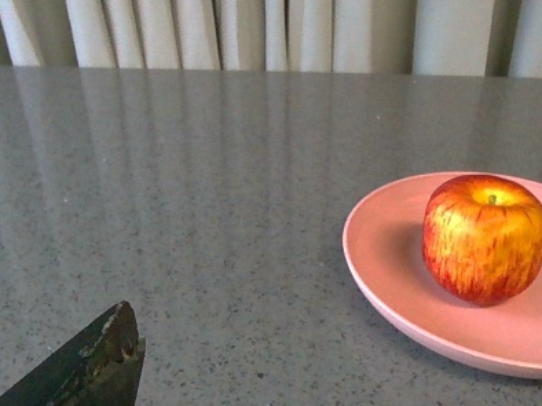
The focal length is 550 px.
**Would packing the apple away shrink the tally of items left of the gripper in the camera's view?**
No.

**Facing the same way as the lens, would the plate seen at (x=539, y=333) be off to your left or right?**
Right.

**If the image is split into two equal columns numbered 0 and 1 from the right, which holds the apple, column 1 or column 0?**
Column 0.

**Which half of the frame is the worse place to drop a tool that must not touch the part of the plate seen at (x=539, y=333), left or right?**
Right.

